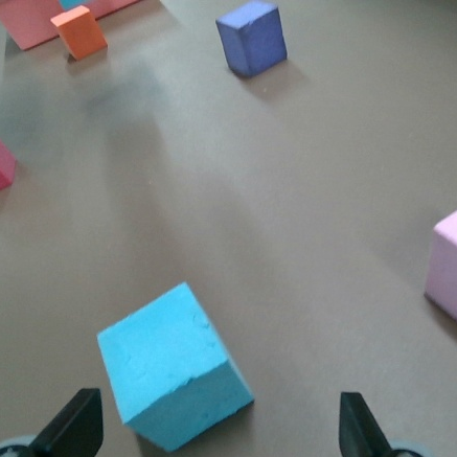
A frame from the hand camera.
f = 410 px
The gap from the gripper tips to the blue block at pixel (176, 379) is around five centimetres.
